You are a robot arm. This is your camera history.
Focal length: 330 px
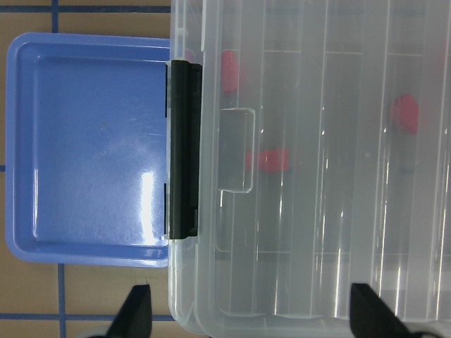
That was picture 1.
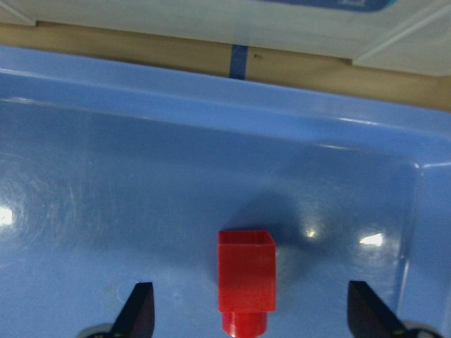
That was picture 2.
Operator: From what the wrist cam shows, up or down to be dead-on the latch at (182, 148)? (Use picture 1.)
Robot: up
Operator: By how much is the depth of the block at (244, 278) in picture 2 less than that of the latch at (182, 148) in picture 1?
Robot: 148 mm
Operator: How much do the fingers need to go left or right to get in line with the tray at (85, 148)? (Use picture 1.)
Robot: left: 226 mm
